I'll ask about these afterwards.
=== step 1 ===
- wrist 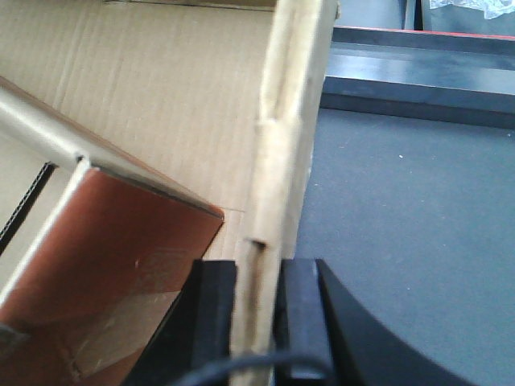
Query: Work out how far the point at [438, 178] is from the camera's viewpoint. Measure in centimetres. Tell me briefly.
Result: The camera is 62.6 centimetres from the point at [438, 178].
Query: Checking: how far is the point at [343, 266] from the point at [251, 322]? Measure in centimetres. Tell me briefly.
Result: Best guess: 49.3 centimetres.
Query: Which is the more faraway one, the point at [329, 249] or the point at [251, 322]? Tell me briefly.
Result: Probably the point at [329, 249].
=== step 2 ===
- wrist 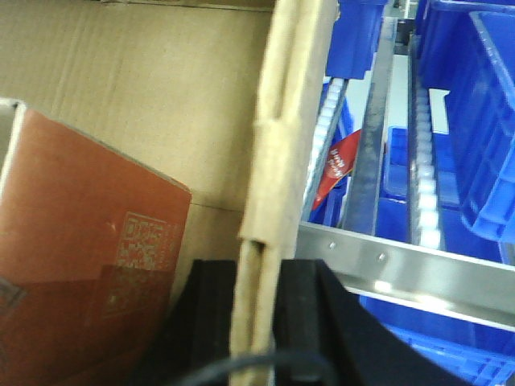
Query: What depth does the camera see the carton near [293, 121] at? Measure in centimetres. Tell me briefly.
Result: That's 9.3 centimetres.
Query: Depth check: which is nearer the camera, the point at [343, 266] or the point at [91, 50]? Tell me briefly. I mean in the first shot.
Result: Going with the point at [91, 50].
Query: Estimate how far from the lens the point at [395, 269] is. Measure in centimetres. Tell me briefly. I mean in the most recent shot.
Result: It's about 45.0 centimetres away.
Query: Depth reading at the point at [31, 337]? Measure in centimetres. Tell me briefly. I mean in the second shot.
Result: Approximately 12.1 centimetres.
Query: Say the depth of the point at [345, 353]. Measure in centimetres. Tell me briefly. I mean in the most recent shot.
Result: 7.4 centimetres.
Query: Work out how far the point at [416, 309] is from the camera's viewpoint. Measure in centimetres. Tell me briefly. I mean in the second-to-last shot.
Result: Roughly 51.7 centimetres.
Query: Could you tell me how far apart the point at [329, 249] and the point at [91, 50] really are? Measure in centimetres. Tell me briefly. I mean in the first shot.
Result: approx 41.1 centimetres
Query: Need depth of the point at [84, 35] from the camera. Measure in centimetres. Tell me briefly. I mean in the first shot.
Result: Maybe 30.6 centimetres.
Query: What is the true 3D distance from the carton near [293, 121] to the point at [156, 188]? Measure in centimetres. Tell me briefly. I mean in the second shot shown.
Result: Close to 12.3 centimetres.
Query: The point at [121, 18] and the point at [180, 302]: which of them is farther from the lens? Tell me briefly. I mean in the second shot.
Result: The point at [121, 18] lies farther out.
